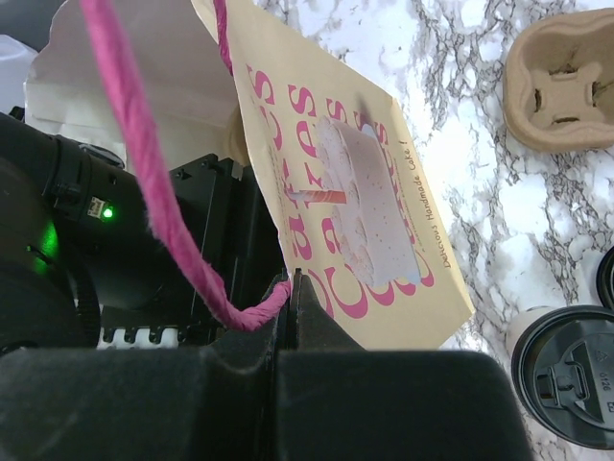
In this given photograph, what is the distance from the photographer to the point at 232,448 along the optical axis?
5.1 cm

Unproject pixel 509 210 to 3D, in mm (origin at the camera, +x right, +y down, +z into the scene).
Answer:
(193, -21, 360)

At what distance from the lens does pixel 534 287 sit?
0.35 meters

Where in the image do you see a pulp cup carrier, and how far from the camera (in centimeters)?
(561,91), 33.3 centimeters

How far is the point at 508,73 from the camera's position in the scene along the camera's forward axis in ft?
1.01

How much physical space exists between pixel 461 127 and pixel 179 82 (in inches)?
10.86

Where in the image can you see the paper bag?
(355, 221)

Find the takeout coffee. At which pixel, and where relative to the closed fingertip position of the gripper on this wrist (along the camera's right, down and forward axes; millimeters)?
[566, 376], offset (172, 73, 91)

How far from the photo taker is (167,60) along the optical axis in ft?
0.71

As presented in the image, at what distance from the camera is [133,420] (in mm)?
30

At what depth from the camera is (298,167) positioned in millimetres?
180

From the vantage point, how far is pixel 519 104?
30.5 cm

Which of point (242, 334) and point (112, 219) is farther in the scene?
point (112, 219)

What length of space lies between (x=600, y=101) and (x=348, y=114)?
24.2cm

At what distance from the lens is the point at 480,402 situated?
0.03 m

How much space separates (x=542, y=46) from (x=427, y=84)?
0.11 meters

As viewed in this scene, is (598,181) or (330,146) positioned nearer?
(330,146)

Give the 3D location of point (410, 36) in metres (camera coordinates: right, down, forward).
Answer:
(0.107, -0.208, 0.396)

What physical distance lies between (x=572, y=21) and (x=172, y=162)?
0.33 metres

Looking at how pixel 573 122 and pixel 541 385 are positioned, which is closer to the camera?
pixel 541 385
